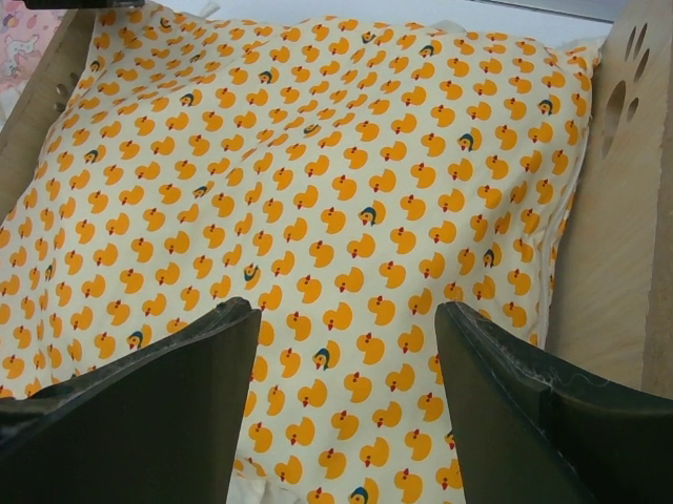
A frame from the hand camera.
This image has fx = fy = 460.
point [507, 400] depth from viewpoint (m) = 0.08
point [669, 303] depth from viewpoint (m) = 0.15
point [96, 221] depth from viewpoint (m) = 0.31
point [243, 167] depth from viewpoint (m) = 0.32
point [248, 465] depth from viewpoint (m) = 0.27
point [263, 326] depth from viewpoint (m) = 0.27
